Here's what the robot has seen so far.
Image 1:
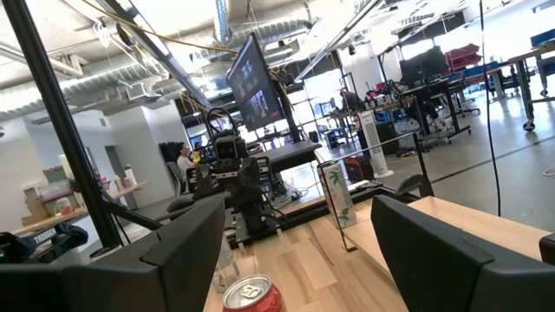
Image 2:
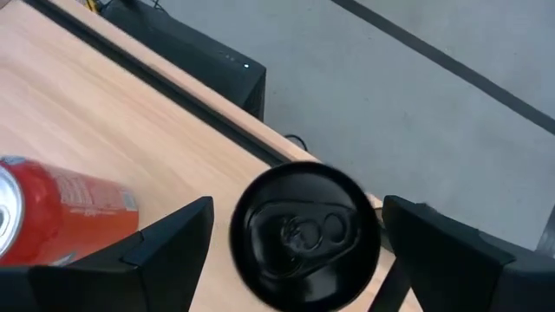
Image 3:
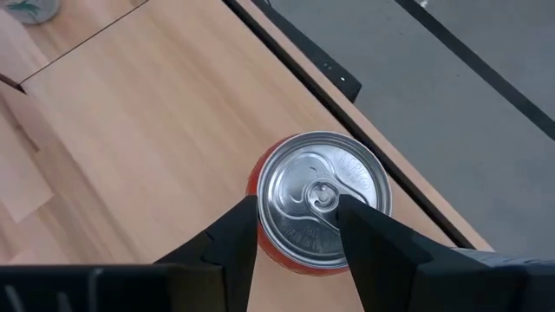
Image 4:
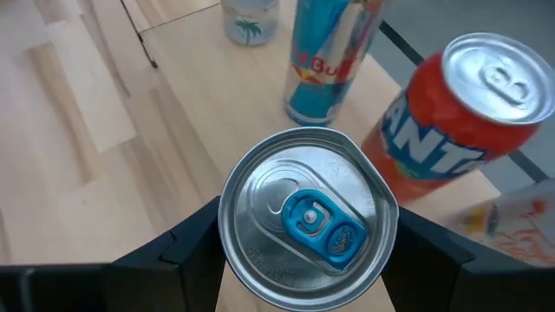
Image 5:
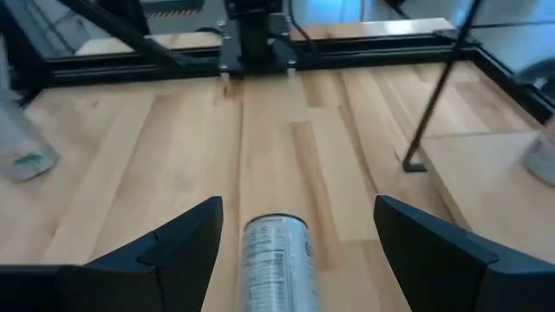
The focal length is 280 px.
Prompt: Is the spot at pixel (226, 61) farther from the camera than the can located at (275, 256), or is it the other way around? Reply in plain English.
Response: It's the spot at pixel (226, 61).

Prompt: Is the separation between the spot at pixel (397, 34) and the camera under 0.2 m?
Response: No

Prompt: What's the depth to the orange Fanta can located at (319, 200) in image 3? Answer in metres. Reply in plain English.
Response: 0.11 m.

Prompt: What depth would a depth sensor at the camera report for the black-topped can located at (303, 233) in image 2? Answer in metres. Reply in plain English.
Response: About 0.11 m from the camera.

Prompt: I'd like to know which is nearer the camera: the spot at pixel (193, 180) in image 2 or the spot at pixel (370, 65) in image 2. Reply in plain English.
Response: The spot at pixel (193, 180) in image 2 is nearer the lens.

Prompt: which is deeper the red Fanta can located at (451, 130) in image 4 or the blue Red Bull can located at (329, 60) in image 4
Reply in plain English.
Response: I think the blue Red Bull can.

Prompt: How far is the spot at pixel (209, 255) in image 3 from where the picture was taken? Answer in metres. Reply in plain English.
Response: The camera is 0.06 m from the spot at pixel (209, 255) in image 3.

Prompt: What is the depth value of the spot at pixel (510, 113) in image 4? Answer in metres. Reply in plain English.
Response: 0.13 m, roughly.

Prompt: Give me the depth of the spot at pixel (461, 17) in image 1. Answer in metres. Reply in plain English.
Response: The camera is 5.01 m from the spot at pixel (461, 17) in image 1.

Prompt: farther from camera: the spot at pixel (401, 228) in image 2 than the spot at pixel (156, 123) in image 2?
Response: No

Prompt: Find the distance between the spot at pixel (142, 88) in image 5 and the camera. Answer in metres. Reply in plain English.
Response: Depth: 0.45 m.

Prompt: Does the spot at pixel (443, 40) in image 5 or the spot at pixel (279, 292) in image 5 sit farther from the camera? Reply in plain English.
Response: The spot at pixel (443, 40) in image 5 is more distant.

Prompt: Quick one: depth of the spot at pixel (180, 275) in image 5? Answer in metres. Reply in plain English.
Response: It's 0.07 m away.

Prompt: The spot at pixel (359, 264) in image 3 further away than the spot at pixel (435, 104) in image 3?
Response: No

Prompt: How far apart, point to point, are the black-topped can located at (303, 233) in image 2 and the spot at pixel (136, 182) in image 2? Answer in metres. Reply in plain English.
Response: Around 0.20 m.

